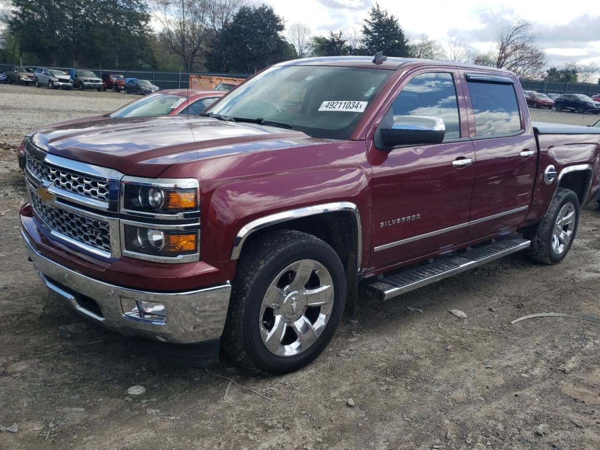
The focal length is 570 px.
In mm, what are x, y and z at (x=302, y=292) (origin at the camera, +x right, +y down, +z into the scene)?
(13, 403, 3393)

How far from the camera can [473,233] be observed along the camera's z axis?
4671 mm

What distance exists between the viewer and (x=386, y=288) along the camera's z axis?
3.90 meters

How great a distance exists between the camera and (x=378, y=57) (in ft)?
14.1

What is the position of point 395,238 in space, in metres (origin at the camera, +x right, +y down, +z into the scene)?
(0.65, 0.09, 3.88)

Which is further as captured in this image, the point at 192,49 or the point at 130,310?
the point at 192,49

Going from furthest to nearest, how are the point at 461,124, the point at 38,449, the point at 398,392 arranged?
the point at 461,124 > the point at 398,392 > the point at 38,449

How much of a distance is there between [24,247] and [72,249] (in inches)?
111

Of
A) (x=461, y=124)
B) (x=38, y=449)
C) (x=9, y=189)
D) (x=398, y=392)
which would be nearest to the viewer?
(x=38, y=449)

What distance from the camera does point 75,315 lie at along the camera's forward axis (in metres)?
3.33

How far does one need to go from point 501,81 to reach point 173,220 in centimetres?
359

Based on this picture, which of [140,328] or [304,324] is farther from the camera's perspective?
[304,324]

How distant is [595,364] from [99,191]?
11.1 feet

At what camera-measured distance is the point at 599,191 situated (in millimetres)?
6665

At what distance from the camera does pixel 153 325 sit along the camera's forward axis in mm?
2907

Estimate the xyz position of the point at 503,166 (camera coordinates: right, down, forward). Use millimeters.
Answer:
(1703, -488, 4720)

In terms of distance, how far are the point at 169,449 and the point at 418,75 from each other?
2990 millimetres

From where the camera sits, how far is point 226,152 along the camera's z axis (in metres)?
3.06

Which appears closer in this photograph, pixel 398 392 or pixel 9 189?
pixel 398 392

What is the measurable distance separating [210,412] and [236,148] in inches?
56.9

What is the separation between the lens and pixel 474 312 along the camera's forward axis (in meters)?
4.69

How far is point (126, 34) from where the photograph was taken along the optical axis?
192 ft

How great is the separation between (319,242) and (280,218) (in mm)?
341
